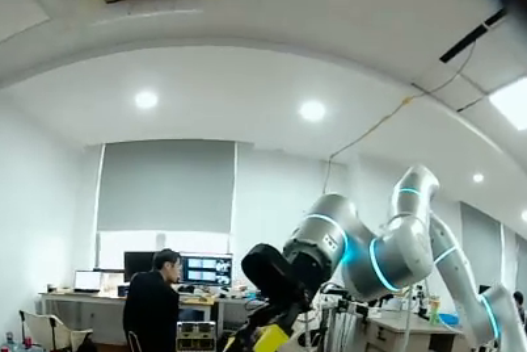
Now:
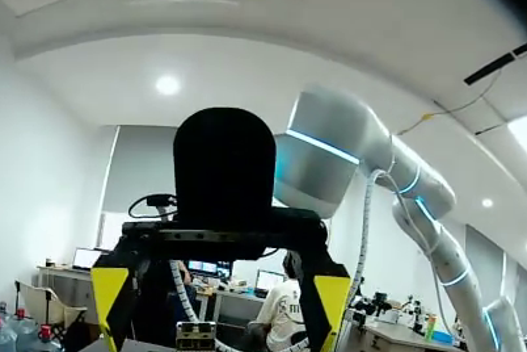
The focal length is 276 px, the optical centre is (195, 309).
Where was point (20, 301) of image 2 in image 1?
[26, 330]
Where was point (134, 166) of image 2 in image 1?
[124, 183]
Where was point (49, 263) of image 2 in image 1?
[50, 288]
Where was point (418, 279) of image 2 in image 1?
hidden
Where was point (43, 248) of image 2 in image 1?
[43, 275]
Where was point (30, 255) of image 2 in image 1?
[31, 283]
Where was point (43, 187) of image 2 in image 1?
[36, 214]
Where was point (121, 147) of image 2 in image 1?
[109, 166]
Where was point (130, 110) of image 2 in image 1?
[114, 128]
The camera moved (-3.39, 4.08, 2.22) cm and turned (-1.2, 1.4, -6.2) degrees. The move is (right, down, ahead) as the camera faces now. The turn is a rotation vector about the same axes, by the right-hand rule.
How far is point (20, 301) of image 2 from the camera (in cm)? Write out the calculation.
Same point in image 1: (26, 330)
Lens distortion: too large to triangulate
Depth by eye: about 199.3 cm
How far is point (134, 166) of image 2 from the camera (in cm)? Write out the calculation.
Same point in image 1: (124, 183)
Lens distortion: too large to triangulate
Depth by eye: about 297.3 cm
